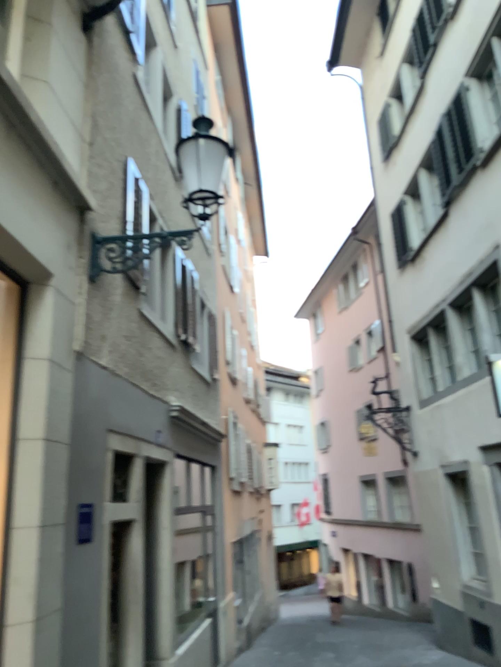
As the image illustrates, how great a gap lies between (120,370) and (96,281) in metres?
0.80

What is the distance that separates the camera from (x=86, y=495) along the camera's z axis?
4137 mm

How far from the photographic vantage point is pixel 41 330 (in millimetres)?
3719

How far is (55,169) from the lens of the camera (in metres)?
3.95

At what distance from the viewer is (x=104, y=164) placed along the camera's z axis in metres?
4.87

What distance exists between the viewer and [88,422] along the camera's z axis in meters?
4.28

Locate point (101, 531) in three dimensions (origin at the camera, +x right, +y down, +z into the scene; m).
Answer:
(-1.18, 1.58, 4.38)

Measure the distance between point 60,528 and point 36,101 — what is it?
9.76ft

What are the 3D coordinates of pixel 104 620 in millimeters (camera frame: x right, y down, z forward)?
(-1145, 2249, 4305)

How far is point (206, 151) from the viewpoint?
456 cm

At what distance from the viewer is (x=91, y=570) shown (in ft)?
13.5

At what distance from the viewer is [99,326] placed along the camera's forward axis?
4.57 m

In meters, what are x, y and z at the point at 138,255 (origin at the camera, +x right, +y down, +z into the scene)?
(-0.98, -0.66, 4.78)

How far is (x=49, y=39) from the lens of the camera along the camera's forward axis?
4.34 metres
